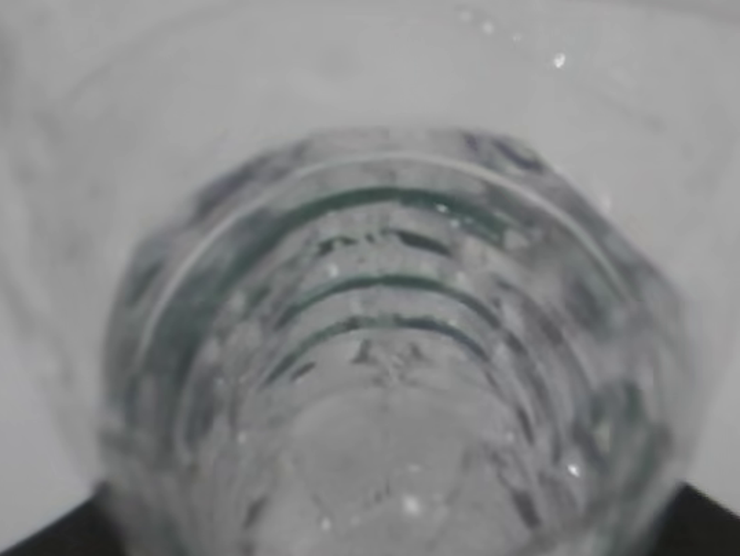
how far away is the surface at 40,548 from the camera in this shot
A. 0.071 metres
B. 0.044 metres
A
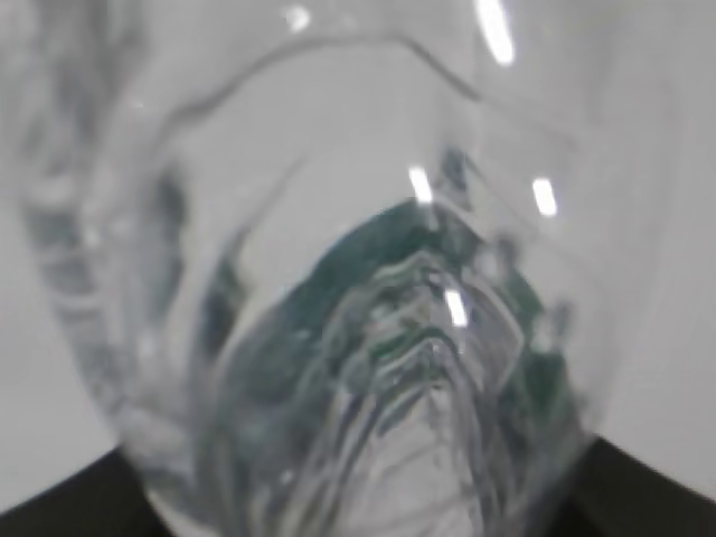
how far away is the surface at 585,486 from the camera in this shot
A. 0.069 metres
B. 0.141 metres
A
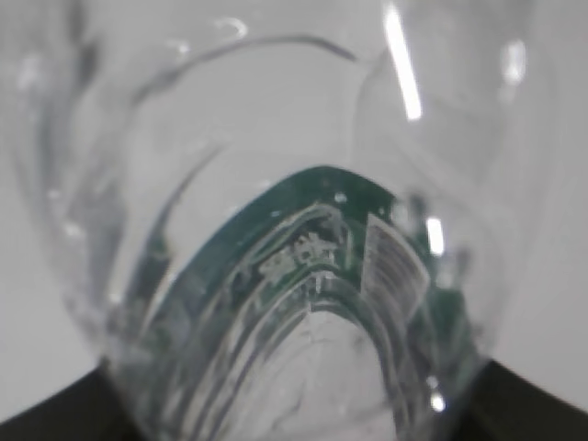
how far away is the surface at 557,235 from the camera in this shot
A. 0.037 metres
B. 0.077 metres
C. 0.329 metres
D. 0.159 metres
C
